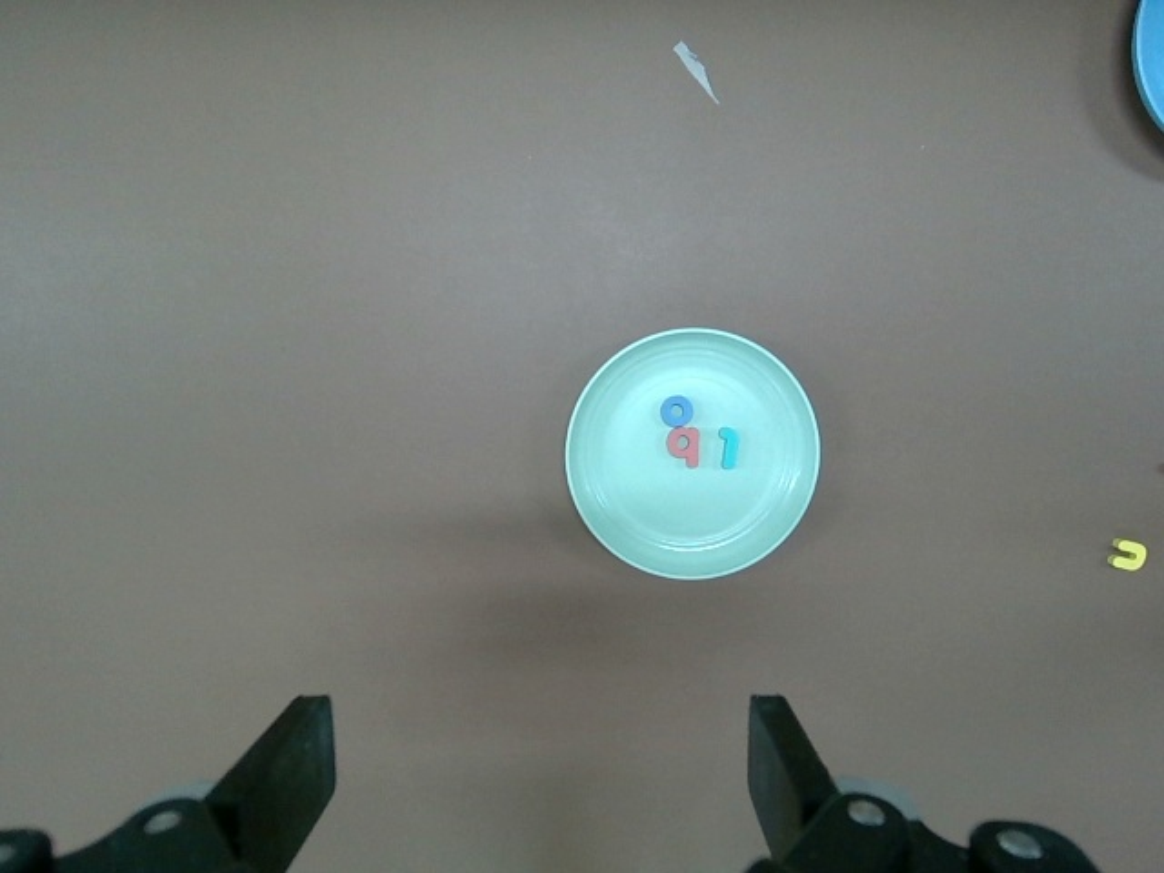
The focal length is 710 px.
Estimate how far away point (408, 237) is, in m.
0.555
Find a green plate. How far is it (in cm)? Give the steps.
Location: (693, 441)
Edges: (566, 454), (819, 454)
Apparent size = 819 − 566 = 253 px
Real size ≈ 19.5 cm
Distance = focal length × real size ÷ apparent size = 710 × 19.5 ÷ 253 = 54.7 cm
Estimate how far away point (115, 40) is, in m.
0.543
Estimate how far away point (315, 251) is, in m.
0.559
